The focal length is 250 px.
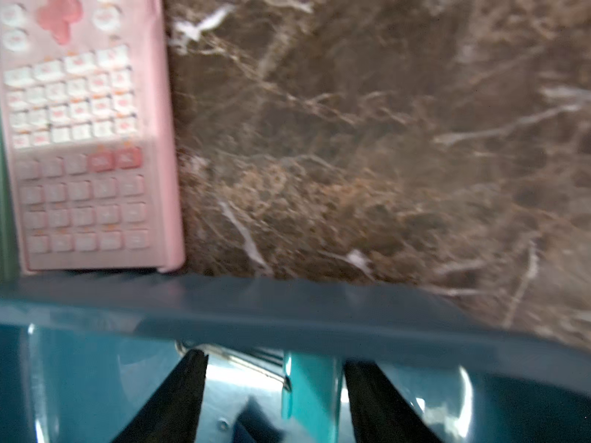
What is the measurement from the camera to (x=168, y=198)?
10.0 centimetres

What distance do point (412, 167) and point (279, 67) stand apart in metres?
0.067

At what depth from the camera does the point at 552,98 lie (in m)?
0.099

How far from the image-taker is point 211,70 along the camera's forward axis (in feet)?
0.351

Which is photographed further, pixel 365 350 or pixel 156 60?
pixel 156 60

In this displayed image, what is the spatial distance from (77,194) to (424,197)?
14.7cm

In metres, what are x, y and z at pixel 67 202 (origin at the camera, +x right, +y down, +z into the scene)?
(-0.103, -0.008, 0.103)

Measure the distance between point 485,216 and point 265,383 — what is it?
4.48 inches

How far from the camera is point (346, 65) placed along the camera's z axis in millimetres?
103

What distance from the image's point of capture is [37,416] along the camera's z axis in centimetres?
12.3

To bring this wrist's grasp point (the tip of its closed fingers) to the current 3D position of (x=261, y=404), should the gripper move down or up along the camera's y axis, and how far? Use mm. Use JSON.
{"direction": "down", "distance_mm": 29}

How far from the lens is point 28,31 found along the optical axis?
98 mm

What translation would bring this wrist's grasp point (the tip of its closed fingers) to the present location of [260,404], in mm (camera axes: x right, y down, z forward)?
(-8, 29, 21)

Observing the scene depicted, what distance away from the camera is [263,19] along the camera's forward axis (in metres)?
0.104

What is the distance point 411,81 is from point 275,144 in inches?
2.26

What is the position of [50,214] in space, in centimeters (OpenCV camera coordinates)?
(-11.1, -0.3, 10.1)

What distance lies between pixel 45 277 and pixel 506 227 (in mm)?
198

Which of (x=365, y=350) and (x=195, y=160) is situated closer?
(x=365, y=350)

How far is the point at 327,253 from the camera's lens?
0.362ft

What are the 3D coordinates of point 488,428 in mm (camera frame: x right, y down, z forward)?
(77, 78, 109)

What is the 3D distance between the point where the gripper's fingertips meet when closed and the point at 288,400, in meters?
0.027

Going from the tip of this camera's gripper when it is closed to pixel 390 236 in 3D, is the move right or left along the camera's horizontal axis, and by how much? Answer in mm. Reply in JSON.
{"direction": "right", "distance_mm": 48}

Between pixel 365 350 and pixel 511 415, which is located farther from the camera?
pixel 511 415

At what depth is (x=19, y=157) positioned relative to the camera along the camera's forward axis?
102mm

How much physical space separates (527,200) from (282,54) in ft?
0.358
